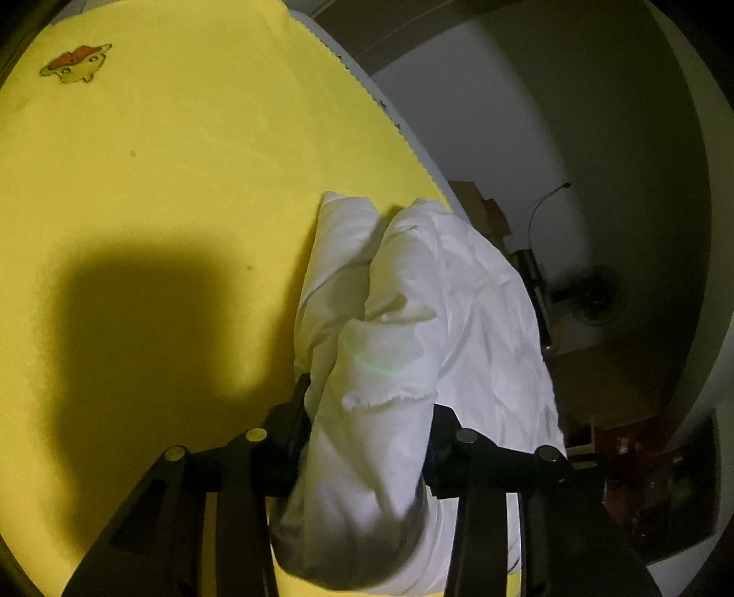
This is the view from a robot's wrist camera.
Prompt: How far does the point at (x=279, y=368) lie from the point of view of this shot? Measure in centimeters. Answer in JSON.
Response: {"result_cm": 13.4}

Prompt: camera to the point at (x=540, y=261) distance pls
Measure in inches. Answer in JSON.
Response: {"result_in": 68.1}

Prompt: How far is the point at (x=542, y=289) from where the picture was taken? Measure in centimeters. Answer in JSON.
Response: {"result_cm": 154.5}

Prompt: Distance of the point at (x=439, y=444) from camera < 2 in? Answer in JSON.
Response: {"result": false}

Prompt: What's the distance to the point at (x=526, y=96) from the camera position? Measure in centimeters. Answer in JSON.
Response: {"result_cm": 106.9}

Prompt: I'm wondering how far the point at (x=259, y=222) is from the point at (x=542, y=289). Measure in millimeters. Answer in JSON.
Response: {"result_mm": 1843}

